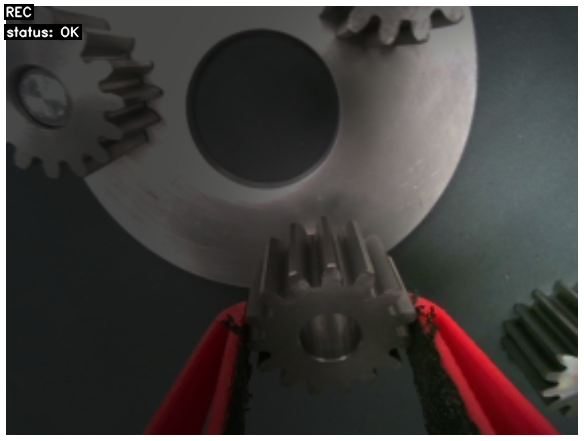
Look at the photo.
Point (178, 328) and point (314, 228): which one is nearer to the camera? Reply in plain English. That would be point (314, 228).
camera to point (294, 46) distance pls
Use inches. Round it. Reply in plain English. Depth: 4 inches.
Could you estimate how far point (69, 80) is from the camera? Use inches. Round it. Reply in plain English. 3 inches from the camera.
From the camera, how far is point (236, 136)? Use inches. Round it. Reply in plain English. 5 inches.
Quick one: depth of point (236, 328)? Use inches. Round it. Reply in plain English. The depth is 3 inches.
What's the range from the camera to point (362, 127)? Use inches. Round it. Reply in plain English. 4 inches, roughly.
